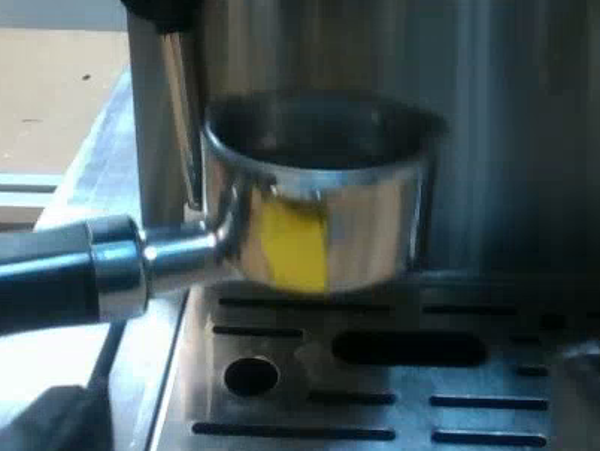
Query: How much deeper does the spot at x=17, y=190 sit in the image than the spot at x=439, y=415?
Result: 16.6cm
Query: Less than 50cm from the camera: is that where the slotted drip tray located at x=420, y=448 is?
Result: yes
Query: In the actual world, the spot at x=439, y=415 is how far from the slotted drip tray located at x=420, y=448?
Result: 1.6cm
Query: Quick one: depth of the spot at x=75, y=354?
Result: 33.8cm
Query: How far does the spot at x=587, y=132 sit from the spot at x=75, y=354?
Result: 20.3cm
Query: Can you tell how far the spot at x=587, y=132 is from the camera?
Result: 32.6cm
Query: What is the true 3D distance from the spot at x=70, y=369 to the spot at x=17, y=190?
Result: 16.7cm
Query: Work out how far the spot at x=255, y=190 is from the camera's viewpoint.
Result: 22.4cm
